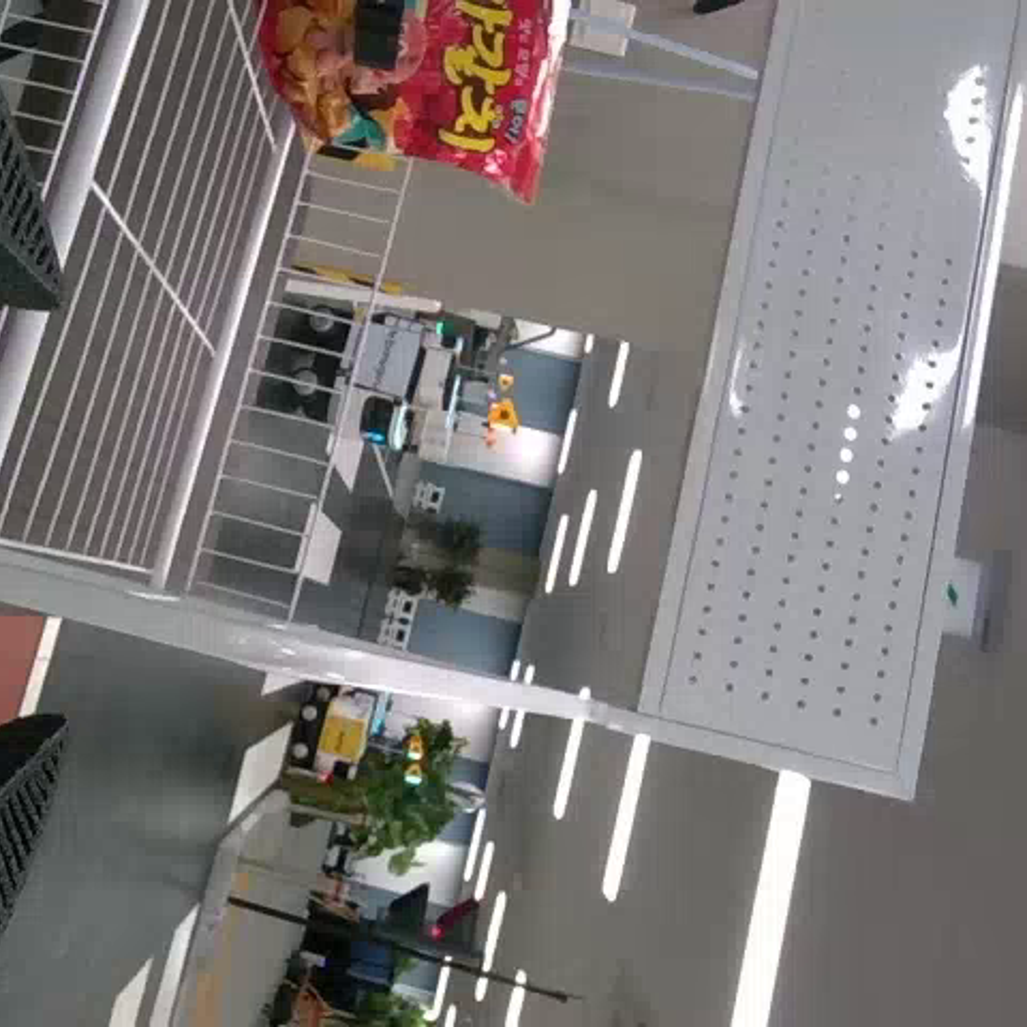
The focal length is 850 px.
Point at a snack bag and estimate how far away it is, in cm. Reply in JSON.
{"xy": [463, 97], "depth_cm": 55.9}
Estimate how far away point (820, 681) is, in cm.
57.0
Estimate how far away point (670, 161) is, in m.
1.698
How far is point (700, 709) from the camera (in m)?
0.569
